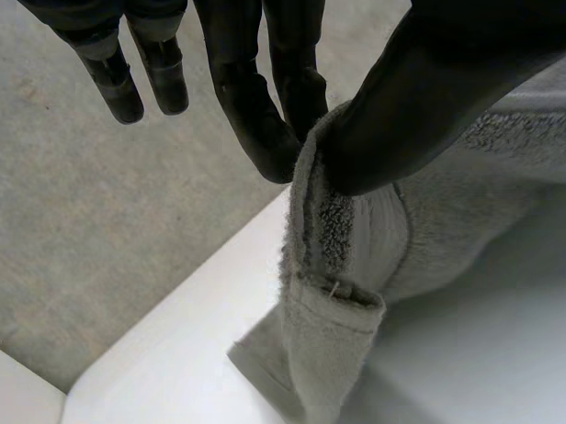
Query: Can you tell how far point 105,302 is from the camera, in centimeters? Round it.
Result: 65
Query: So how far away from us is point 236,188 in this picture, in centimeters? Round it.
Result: 72
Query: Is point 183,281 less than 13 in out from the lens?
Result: no
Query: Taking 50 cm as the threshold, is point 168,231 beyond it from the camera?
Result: yes
